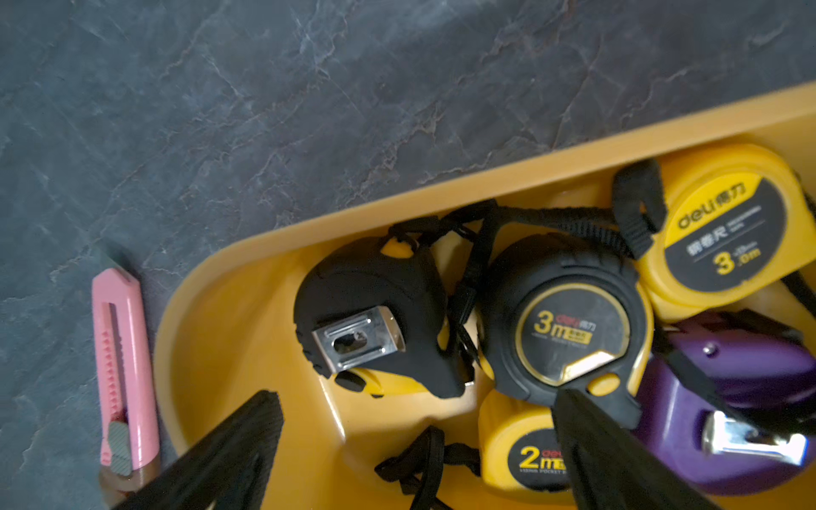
What's nearer the camera in this picture, the pink utility knife or the metal belt clip? Use a full sentence.
Answer: The nearer to the camera, of the pink utility knife and the metal belt clip, is the metal belt clip.
Does the metal belt clip fit in 4 centimetres of space side to side? (yes/no)
Answer: yes
